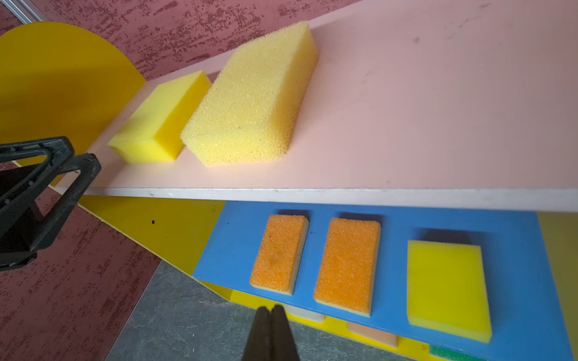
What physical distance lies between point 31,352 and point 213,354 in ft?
1.396

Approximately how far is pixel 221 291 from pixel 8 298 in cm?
45.2

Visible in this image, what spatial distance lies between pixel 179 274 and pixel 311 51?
2.198 feet

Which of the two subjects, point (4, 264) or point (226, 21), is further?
point (226, 21)

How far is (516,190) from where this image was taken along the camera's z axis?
3.86 inches

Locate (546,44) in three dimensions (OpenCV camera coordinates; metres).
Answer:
(0.118, -0.059, 0.129)

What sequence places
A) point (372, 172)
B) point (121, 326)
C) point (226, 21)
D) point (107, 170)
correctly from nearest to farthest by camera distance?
point (372, 172), point (107, 170), point (226, 21), point (121, 326)

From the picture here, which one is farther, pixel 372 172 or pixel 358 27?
pixel 358 27

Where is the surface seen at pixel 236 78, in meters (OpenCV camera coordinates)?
(-0.040, -0.071, 0.186)

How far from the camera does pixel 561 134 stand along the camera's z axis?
102 millimetres

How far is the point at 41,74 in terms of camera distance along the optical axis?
0.278 m

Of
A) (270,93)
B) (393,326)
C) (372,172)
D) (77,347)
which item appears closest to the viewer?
(372,172)

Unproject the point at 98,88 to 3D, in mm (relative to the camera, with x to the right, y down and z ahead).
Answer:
(-266, -121, 332)

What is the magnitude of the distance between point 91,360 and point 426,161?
903 millimetres

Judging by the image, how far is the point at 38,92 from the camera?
10.83 inches

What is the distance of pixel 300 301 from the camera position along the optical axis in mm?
370

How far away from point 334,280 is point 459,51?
278 mm

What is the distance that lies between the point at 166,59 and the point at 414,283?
548 millimetres

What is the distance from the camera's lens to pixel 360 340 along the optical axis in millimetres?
438

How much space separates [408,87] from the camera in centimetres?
14.8

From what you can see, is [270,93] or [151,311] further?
[151,311]

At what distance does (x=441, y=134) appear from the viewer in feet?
0.399

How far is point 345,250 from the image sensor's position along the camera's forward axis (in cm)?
36.8
